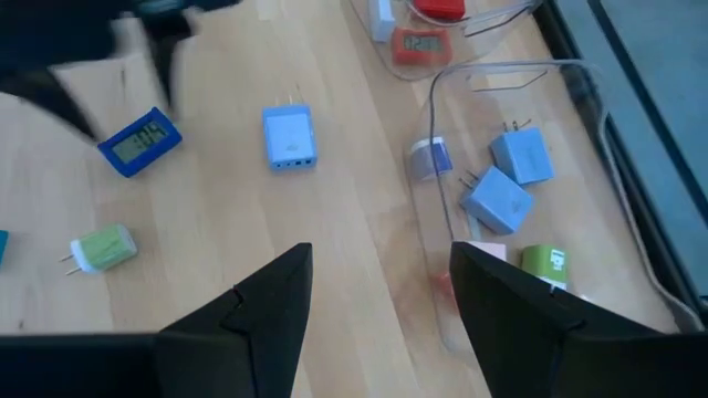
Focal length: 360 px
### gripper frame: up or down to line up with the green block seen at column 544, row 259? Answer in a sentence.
Move down.

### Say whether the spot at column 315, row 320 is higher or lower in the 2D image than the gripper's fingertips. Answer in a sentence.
In the 2D image, the spot at column 315, row 320 appears lower than the gripper's fingertips.

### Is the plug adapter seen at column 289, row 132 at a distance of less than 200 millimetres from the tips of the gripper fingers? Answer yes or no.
No

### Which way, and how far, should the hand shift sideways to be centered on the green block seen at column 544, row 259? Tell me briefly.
171 millimetres right, approximately.

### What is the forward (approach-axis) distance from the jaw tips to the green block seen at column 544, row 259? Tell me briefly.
Around 200 millimetres to go.

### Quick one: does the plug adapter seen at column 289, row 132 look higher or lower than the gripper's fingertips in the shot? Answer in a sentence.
The plug adapter seen at column 289, row 132 is higher in the shot.

